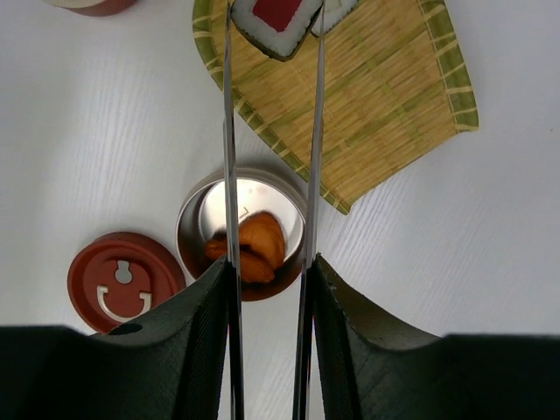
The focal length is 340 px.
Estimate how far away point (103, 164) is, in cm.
32.0
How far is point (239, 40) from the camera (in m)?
0.27
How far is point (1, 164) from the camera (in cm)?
32.6
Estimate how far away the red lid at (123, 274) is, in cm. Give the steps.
Physical span ≈ 11.3 cm
Endpoints: (72, 302), (167, 250)
Span in pixels = sqrt((167 - 72)^2 + (302 - 250)^2) = 108 px
Distance = focal length * physical span / span in pixels = 340 * 11.3 / 108 = 35.6 cm
